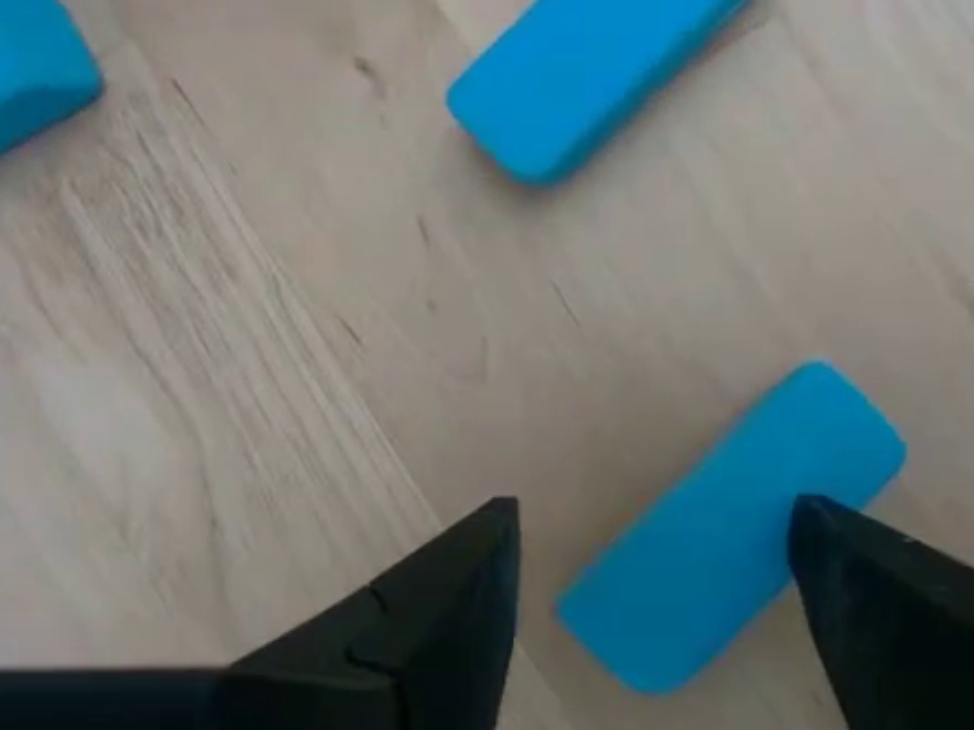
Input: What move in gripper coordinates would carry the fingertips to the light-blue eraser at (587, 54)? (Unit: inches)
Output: Left 0.4 inches, then up 2.6 inches, then forward 0.8 inches.
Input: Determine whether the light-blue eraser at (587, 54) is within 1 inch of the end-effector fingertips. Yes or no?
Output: no
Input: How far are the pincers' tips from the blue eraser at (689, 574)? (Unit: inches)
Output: Approximately 0.4 inches.
